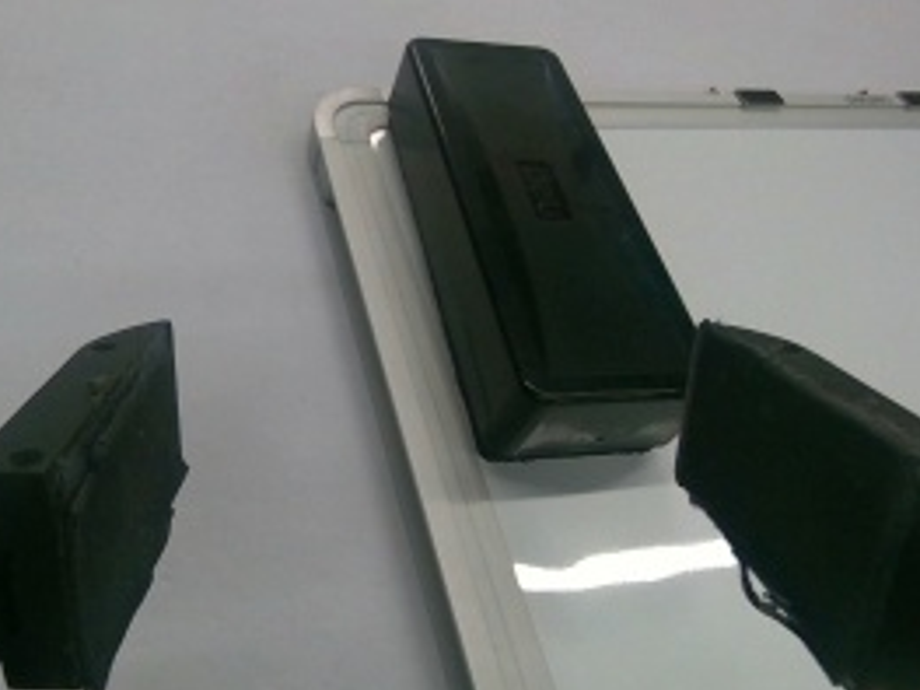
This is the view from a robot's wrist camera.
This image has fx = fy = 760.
object width the black eraser: 0.053 m
range to the whiteboard: 0.250 m
